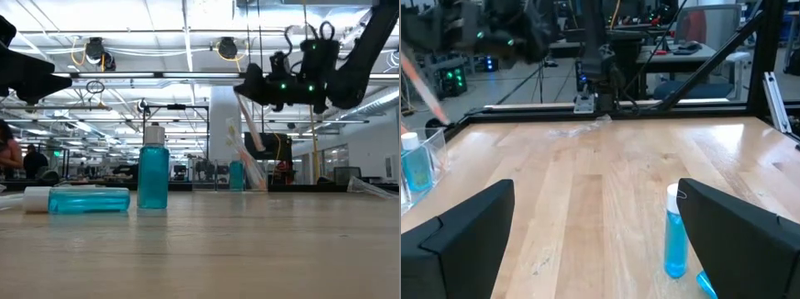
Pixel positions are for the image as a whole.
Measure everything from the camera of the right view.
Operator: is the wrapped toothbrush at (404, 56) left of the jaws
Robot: yes
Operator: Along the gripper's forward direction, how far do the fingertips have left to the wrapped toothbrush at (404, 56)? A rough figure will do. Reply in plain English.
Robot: Only counting the approach direction, the wrapped toothbrush at (404, 56) is forward of the fingertip plane by 13 in.
